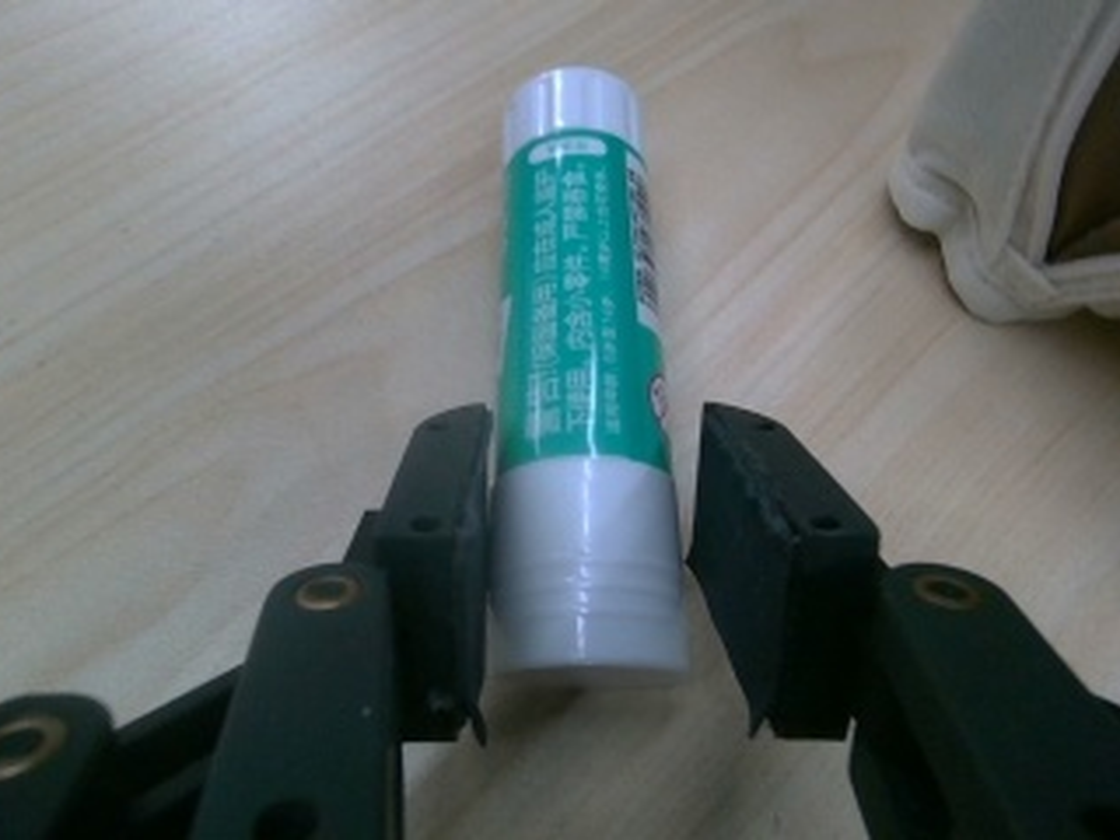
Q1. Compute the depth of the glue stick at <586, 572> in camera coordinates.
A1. 8.4 centimetres

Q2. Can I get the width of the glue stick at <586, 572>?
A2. 2.1 centimetres

